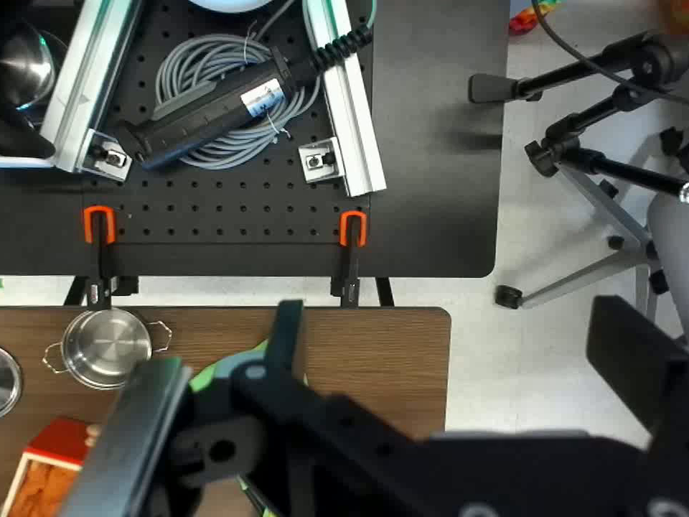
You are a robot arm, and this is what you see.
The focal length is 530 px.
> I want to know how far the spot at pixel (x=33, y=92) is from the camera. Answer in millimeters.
Looks like 525 mm.
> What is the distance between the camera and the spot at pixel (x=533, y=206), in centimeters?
Roughly 142.5 cm.
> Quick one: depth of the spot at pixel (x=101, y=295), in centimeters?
It's roughly 58.6 cm from the lens.
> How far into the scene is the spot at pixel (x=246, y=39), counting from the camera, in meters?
Somewhere near 0.555 m.
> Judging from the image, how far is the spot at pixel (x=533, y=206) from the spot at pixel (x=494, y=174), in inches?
Approximately 34.2 in.
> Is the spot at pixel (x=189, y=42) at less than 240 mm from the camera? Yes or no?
No
